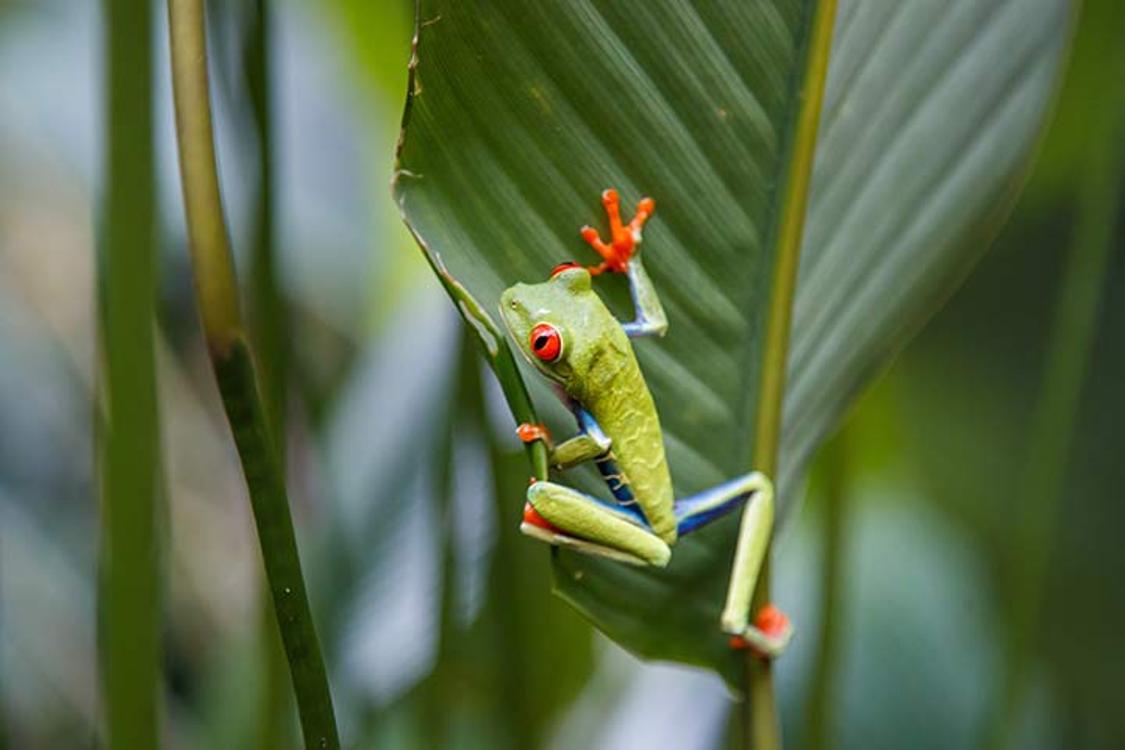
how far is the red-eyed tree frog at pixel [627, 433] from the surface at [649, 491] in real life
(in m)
0.012 m
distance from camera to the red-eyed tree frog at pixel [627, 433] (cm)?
29.7 cm
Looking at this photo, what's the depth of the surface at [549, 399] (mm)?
299 mm
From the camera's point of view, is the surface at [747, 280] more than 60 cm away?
no
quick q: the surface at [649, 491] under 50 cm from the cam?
yes
